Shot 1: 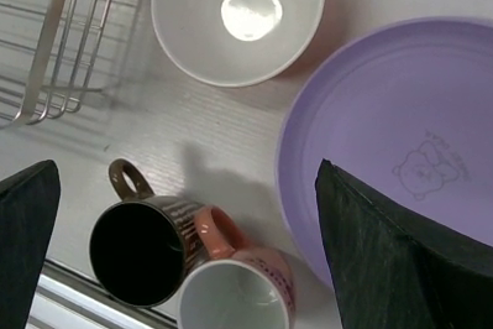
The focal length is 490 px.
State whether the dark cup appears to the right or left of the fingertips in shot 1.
Left.
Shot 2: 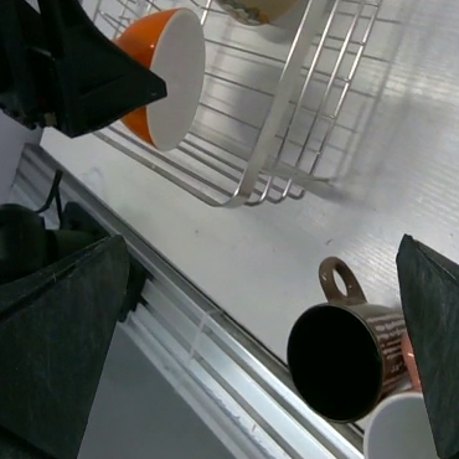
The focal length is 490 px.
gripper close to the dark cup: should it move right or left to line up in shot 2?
Right.
